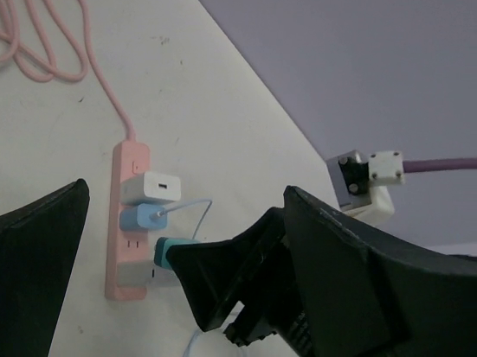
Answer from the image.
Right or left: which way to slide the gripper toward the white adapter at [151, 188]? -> left
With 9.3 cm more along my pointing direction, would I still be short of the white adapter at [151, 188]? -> yes
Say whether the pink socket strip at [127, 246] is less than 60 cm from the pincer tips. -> yes
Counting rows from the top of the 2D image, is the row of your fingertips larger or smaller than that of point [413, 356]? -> smaller
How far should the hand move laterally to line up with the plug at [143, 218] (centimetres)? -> left: 5.9
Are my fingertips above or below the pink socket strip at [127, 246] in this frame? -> above
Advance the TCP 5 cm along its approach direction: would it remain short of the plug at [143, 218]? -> yes
